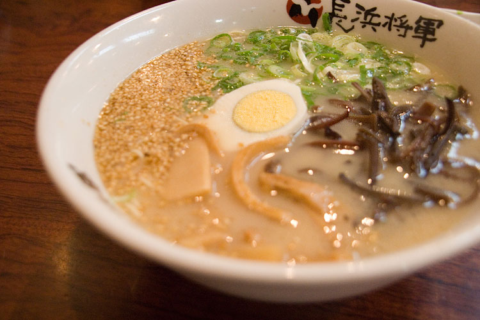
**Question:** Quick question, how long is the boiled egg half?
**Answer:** 5.1cm

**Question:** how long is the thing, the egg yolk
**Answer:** 3.2cm

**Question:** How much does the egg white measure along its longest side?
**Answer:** 5.0cm

